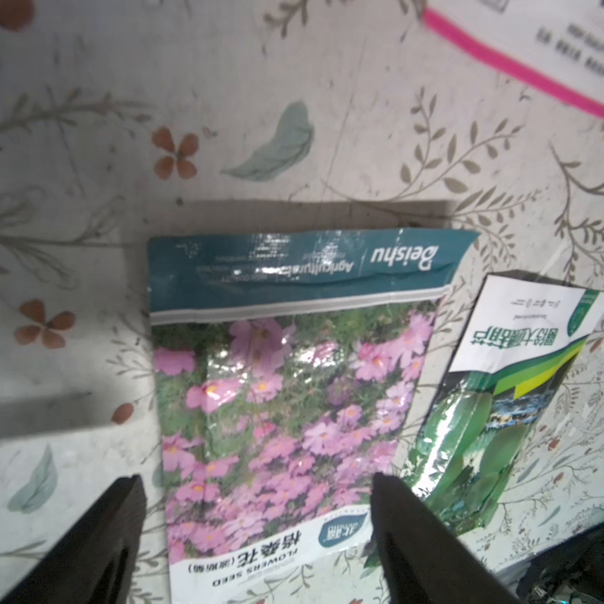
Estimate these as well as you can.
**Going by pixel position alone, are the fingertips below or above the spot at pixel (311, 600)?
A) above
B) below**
A)

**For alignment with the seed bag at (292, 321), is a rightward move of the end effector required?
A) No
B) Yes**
B)

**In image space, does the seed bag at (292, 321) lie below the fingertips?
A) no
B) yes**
A)

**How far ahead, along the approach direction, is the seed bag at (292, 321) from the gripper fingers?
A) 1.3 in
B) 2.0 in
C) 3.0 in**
A)

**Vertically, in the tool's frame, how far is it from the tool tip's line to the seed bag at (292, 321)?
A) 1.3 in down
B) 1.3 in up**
B)

